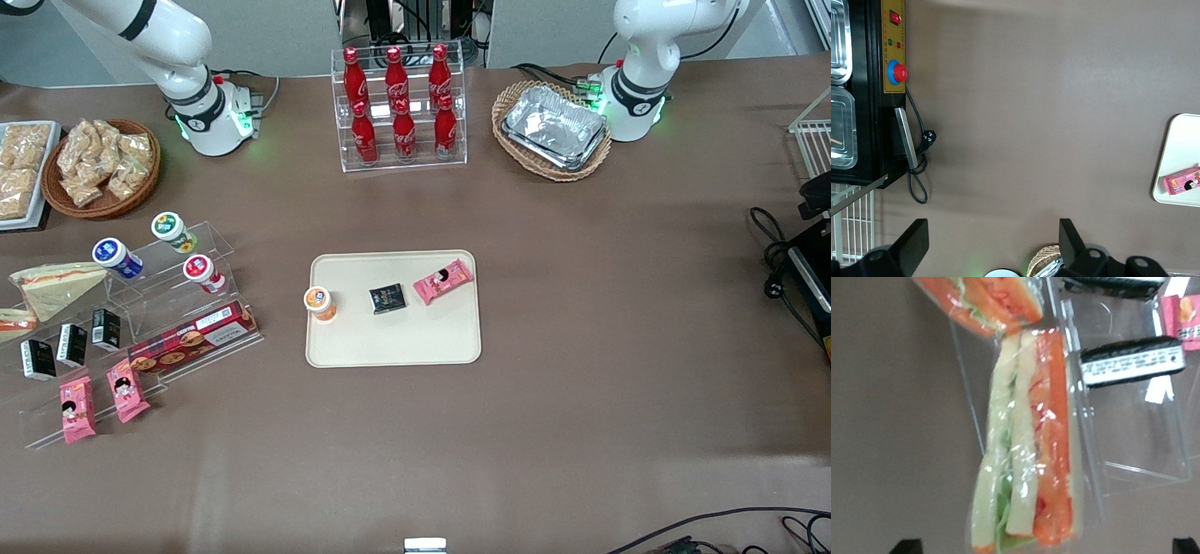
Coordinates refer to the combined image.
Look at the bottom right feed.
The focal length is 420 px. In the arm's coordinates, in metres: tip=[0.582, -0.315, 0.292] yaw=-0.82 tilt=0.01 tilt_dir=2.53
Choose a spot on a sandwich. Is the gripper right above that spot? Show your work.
Sandwich: pixel (1028, 446)
Going straight down, the gripper lands at: (1061, 487)
Error right in the picture ≈ -0.019 m
Error up in the picture ≈ 0.018 m
Picture right, in the arm's axes = (cos(yaw), sin(yaw)) = (cos(-0.82), sin(-0.82)) = (0.682, -0.731)
Picture up, in the arm's axes = (-sin(yaw), cos(yaw)) = (0.731, 0.682)
Move = error right · picture right + error up · picture up = -0.019 · (0.682, -0.731) + 0.018 · (0.731, 0.682) = (0.000, 0.026) m
Target = tip + move = (0.582, -0.315) + (0.000, 0.026) = (0.582, -0.289) m
Length of the move = √(0.000² + 0.026²) = 0.026 m
Lined up (within 0.02 m)? 0.026 ≥ 0.02, so no
